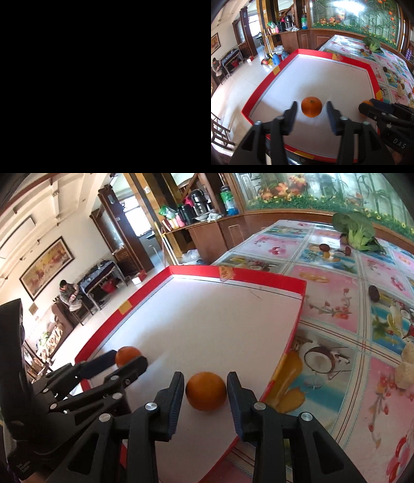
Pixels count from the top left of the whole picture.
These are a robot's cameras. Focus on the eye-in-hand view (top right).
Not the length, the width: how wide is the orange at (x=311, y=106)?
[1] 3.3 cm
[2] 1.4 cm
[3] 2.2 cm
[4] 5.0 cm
1
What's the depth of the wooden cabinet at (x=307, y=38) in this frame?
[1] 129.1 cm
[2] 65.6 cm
1
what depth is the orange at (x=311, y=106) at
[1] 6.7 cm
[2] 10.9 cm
2
